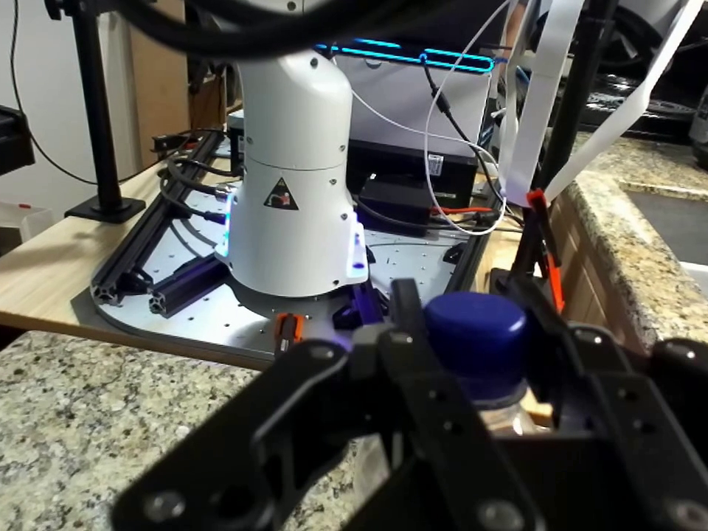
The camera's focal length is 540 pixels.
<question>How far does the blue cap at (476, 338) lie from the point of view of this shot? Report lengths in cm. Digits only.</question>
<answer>13.7</answer>
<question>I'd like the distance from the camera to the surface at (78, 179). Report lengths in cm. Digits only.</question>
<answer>187.8</answer>
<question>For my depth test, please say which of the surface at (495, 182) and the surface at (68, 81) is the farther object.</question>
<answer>surface at (68, 81)</answer>
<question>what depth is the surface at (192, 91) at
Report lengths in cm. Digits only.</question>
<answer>248.4</answer>
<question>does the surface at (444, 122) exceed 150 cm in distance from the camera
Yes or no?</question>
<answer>No</answer>
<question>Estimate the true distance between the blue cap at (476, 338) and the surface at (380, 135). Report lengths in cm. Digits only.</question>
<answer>84.2</answer>
